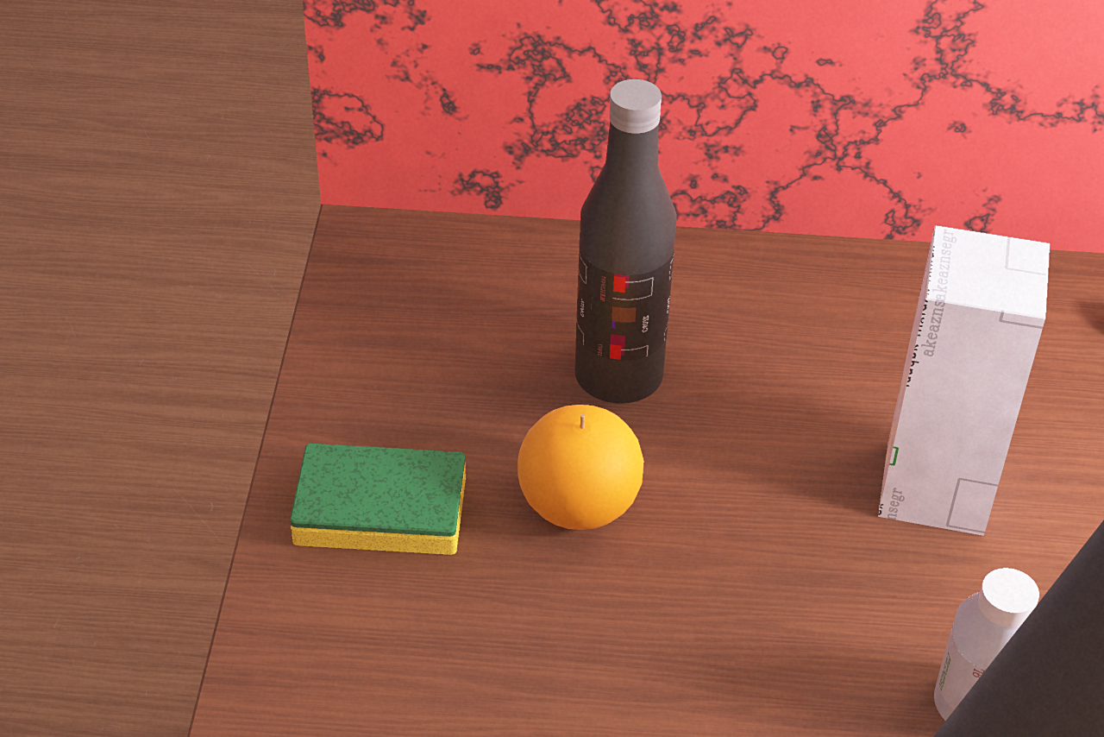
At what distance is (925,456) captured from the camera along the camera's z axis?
3.693 ft

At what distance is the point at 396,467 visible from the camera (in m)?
1.16

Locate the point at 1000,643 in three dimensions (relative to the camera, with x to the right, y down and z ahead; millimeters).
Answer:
(242, 148, 1006)

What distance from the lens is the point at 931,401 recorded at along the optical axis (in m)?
1.09

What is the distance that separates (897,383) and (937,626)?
202mm

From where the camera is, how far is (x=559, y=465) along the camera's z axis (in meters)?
1.11

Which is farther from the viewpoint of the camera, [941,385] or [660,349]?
[660,349]

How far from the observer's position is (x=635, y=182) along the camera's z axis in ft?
3.68

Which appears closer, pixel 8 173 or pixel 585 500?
pixel 585 500

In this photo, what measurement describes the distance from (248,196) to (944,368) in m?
1.58

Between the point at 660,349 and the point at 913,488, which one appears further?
the point at 660,349

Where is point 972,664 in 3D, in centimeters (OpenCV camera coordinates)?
(23.0, 16.1, 102.0)

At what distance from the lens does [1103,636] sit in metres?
0.51

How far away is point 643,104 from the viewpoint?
42.86 inches

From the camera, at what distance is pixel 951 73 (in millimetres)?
1309

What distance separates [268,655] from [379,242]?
368mm

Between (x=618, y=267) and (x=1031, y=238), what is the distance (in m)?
0.41
